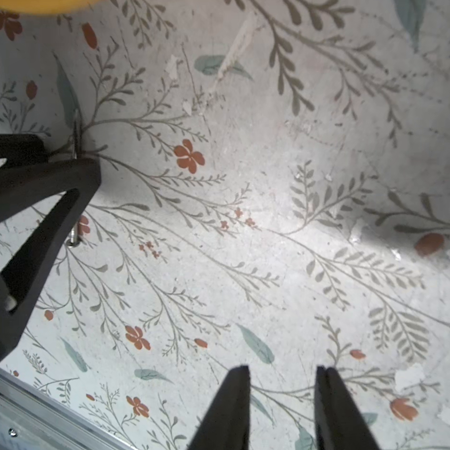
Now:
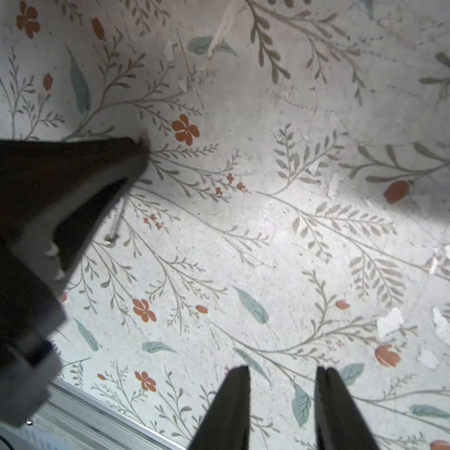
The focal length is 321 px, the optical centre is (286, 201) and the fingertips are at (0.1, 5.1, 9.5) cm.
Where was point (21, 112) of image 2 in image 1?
[1, 120]
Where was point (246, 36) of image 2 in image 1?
[264, 59]
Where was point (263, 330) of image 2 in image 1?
[268, 370]
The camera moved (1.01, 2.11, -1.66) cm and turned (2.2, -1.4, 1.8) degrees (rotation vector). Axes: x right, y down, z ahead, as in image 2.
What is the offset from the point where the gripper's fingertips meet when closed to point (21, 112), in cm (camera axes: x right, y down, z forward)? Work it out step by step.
Match in image 1: (1, 120)
Lens distortion: small
Corrected for the turn = (1, 120) rotated by (-2.2, 1.4, -1.8) degrees = (15, 143)
Parallax in y = 143 − 112 = 31 px
Pixels from centre = 143 − 201 = -58 px
Depth = (focal length × move down − pixels from centre × move ahead) ÷ parallax = (321 × 2.11 − (-58) × (-1.66)) ÷ 31 = (677.31 − 96.28) ÷ 31 = 581.03 ÷ 31 = 18.7 cm
Right of the camera ≈ -15.5 cm
Down from the camera ≈ -4.8 cm
Offset = (right, down, depth) − fingertips = (-15.5, -4.8, 18.7) − (0.1, 5.1, 9.5) = (-15.6, -9.9, 9.2) cm
Is that point where the fingertips would close? no
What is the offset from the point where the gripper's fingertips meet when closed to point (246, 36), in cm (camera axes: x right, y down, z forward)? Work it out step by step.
Match in image 1: (264, 59)
Lens distortion: small
Corrected for the turn = (264, 59) rotated by (-2.2, 1.4, -1.8) degrees = (268, 74)
Parallax in y = 74 − 36 = 38 px
Pixels from centre = 74 − 201 = -127 px
Depth = (focal length × move down − pixels from centre × move ahead) ÷ parallax = (321 × 2.11 − (-127) × (-1.66)) ÷ 38 = (677.31 − 210.82) ÷ 38 = 466.49 ÷ 38 = 12.3 cm
Right of the camera ≈ -1.5 cm
Down from the camera ≈ -5.9 cm
Offset = (right, down, depth) − fingertips = (-1.5, -5.9, 12.3) − (0.1, 5.1, 9.5) = (-1.6, -11.0, 2.8) cm
Is that point where the fingertips would close? no
